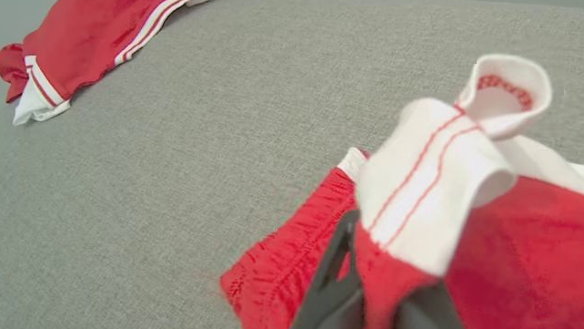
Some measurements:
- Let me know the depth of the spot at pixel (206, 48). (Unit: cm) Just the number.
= 42.1
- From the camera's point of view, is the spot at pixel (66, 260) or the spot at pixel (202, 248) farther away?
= spot at pixel (66, 260)
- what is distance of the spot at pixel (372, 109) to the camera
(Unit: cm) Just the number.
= 28.6
